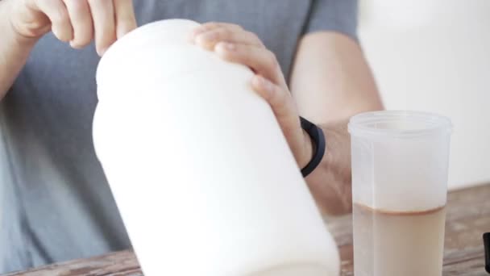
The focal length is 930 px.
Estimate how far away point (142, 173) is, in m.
0.726
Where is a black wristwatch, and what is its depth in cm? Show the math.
Location: (317, 145)
Edge pixels: (313, 123), (313, 170)
Size in the image = 170 - 123 = 47 px
Real size: about 5.0 cm
Depth = focal length * real size / size in the image = 930 * 5.0 / 47 = 98.9 cm
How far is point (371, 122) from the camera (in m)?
0.894
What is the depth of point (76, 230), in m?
1.378
